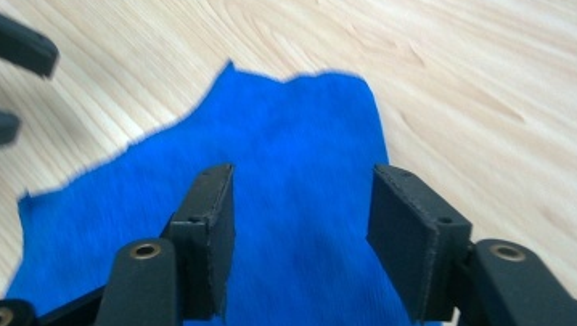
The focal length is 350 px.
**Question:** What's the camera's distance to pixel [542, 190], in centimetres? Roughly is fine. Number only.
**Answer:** 20

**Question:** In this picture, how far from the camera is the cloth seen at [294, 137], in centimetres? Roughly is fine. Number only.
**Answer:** 21

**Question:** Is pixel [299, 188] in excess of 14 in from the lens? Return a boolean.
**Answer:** False

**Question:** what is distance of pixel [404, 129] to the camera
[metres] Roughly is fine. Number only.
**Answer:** 0.22

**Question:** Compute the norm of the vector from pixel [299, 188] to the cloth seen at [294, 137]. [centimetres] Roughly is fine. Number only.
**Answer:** 3

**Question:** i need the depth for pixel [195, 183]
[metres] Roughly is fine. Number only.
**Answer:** 0.09

